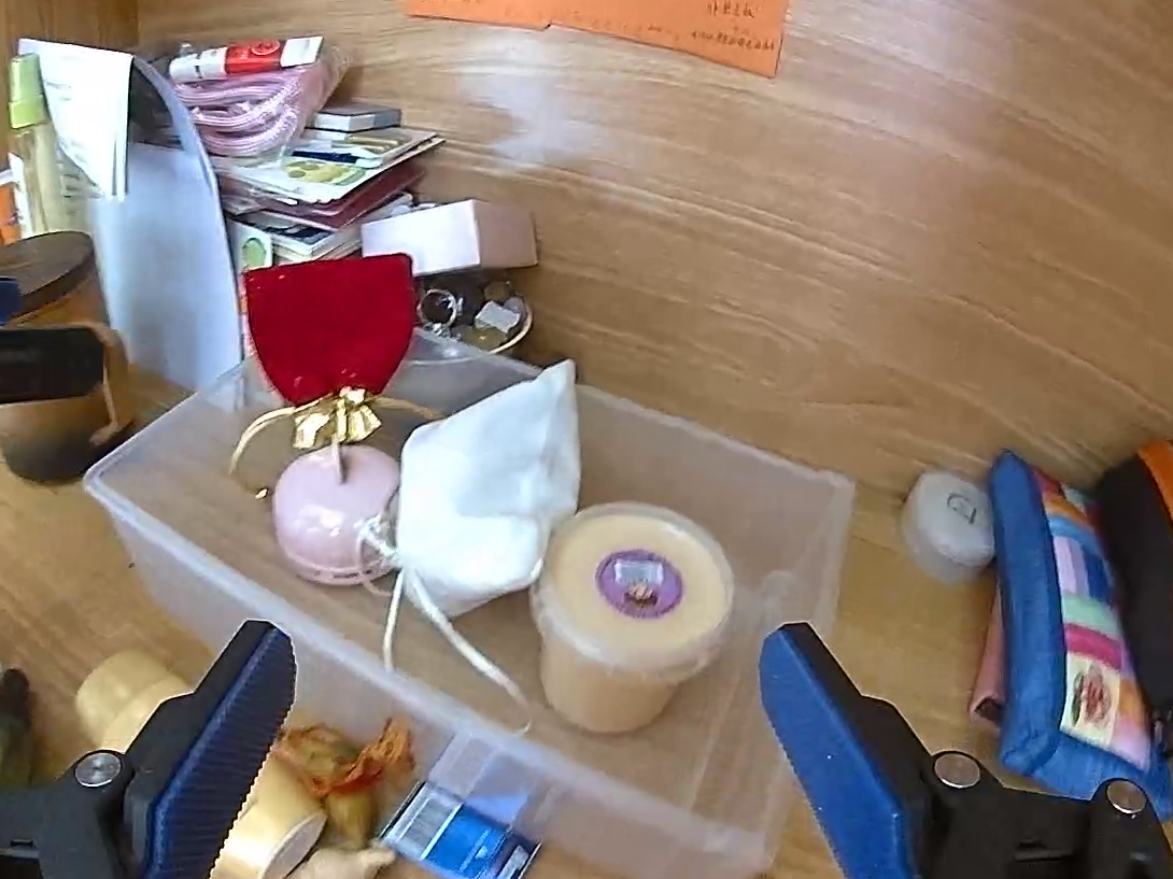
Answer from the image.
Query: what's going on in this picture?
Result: a gripper with blue-lined jaws is over a wooden desk, facing a clear plastic bin with a few small items in it and assorted clutter around it.
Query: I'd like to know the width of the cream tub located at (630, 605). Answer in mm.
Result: About 62 millimetres, judging by the image.
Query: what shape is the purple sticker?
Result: it's round.
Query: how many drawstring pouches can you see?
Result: there are two drawstring pouches.
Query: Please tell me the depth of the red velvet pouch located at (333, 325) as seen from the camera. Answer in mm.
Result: Close to 282 millimetres.
